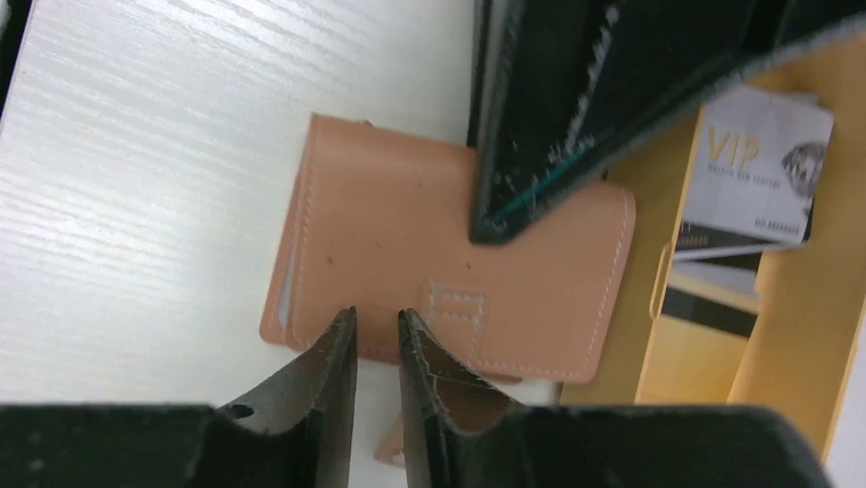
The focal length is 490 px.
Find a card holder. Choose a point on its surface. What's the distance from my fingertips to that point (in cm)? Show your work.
Where the fingertips would meet: at (376, 317), depth ≈ 15.0 cm
Card holder: at (513, 300), depth ≈ 15.9 cm
Forward = object depth - fingertip depth = 15.9 - 15.0 = 0.9 cm
Right of the fingertips ≈ 4.4 cm
Down from the fingertips ≈ -0.4 cm
Total distance = √(forward² + right² + down²) = √(0.9² + 4.4² + (-0.4)²) = 4.5 cm
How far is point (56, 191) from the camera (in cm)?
14.6
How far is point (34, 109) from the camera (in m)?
0.142
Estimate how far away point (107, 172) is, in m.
0.149
